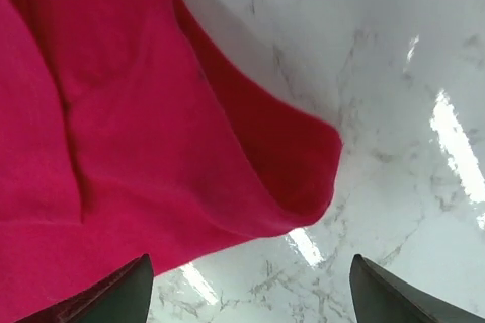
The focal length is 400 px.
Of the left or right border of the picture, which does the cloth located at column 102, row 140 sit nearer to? left
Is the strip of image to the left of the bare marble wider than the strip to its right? yes
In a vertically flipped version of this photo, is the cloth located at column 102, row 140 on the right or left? left
